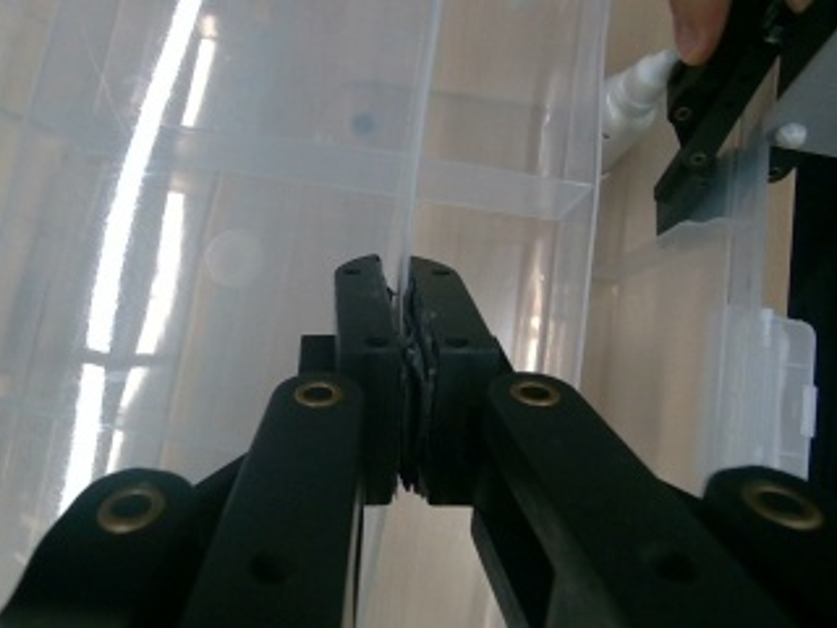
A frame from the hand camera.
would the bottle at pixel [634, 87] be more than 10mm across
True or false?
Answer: true
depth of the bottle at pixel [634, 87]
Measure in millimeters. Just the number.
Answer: 240
